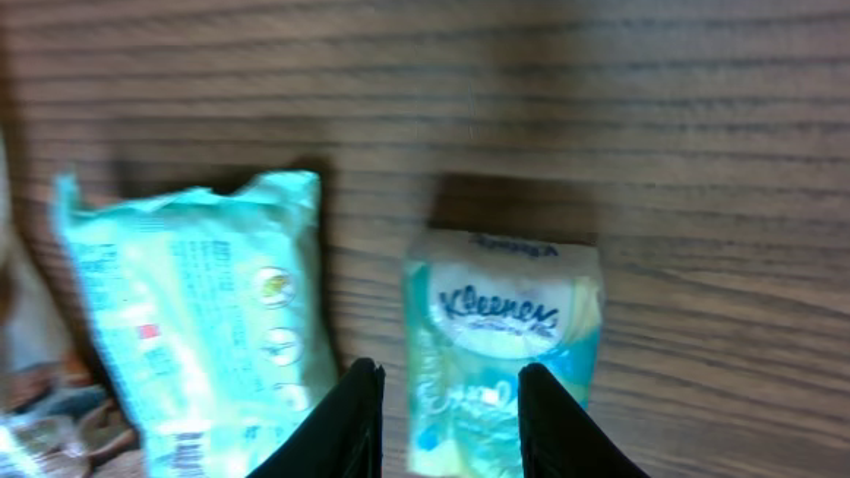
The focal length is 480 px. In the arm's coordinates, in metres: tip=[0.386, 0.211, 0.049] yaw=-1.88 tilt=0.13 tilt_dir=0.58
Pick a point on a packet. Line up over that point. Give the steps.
Packet: at (196, 259)
Spot straight below the gripper: (474, 315)
Offset right in the picture: about -0.077 m
Offset up in the picture: about 0.009 m
Picture right, in the arm's axes = (cos(yaw), sin(yaw)) = (cos(-1.88), sin(-1.88)) = (-0.304, -0.953)
Picture up, in the arm's axes = (-sin(yaw), cos(yaw)) = (0.953, -0.304)
Move = offset right * picture right + offset up * picture up = -0.077 * (-0.304, -0.953) + 0.009 * (0.953, -0.304) = (0.032, 0.071) m
Target = tip + move = (0.386, 0.211) + (0.032, 0.071) = (0.418, 0.282) m
Distance to move = sqrt(0.032^2 + 0.071^2) = 0.078 m
Lined up already (within 0.02 m)? 0.078 >= 0.02, so no
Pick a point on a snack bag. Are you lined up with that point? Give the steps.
Snack bag: at (66, 433)
Spot straight below the gripper: (474, 315)
Offset right in the picture: about -0.145 m
Offset up in the picture: about -0.065 m
Picture right, in the arm's axes = (cos(yaw), sin(yaw)) = (cos(-1.88), sin(-1.88)) = (-0.304, -0.953)
Picture up, in the arm's axes = (-sin(yaw), cos(yaw)) = (0.953, -0.304)
Move = offset right * picture right + offset up * picture up = -0.145 * (-0.304, -0.953) + (-0.065) * (0.953, -0.304) = (-0.018, 0.158) m
Target = tip + move = (0.386, 0.211) + (-0.018, 0.158) = (0.368, 0.369) m
Distance to move = sqrt((-0.018)^2 + 0.158^2) = 0.159 m
Lined up (within 0.02 m)? 0.159 >= 0.02, so no
